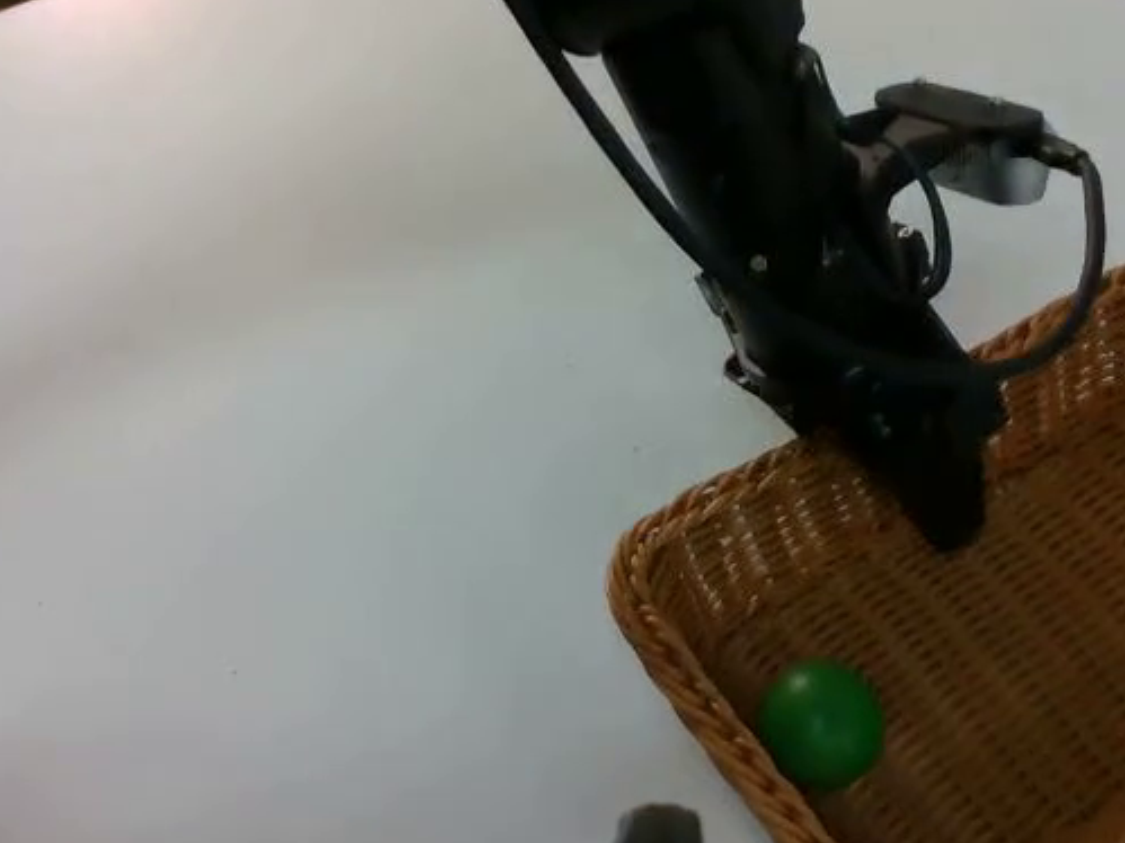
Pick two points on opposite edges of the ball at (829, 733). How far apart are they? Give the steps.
True size ~ 4.4 cm
Endpoints: (787, 670), (859, 778)
Apparent size = sqrt((859 - 787)**2 + (778 - 670)**2) = 130 px
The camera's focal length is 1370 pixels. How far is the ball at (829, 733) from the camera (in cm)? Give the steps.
Distance = focal length * true size / apparent size = 1370 * 4.4 / 130 = 46.4 cm
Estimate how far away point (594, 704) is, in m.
0.515
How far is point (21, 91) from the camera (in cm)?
69.8
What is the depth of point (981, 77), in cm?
72.5
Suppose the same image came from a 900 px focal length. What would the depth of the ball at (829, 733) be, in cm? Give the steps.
Distance = focal length * true size / apparent size = 900 * 4.4 / 130 = 30.5 cm
